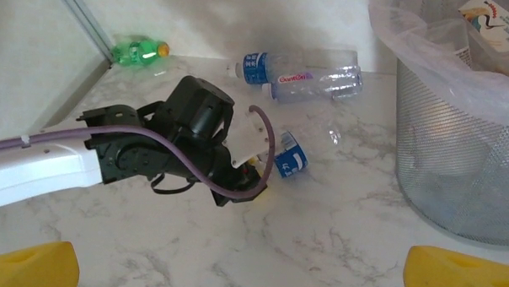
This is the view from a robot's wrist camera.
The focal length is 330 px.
Prompt: I need the distance from the fingertips to the bin at (450,147). Measure in centimeters. Don't use digits.
Response: Thirty centimetres

